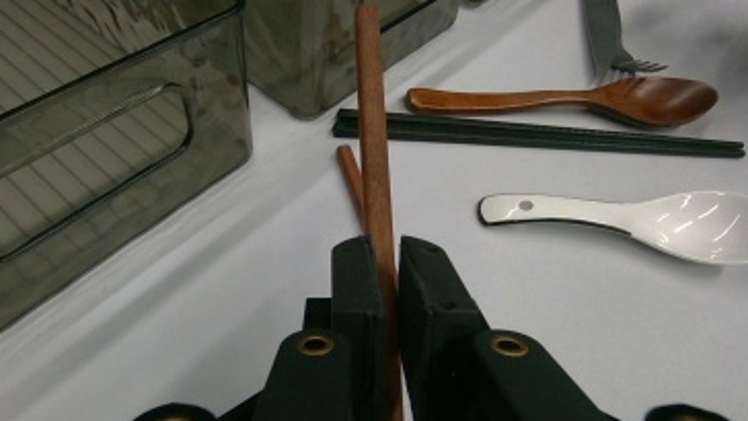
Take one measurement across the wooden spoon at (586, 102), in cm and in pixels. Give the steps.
Physical size: about 17.7 cm
Edge pixels: (407, 102), (714, 102)
Apparent size = 714 - 407 = 307 px
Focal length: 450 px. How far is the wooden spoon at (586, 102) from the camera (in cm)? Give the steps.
Distance = focal length * physical size / apparent size = 450 * 17.7 / 307 = 25.9 cm
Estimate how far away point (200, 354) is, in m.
0.17
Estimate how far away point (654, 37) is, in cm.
32.1
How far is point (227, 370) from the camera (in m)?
0.16
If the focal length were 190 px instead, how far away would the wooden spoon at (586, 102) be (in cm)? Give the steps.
Distance = focal length * physical size / apparent size = 190 * 17.7 / 307 = 11.0 cm
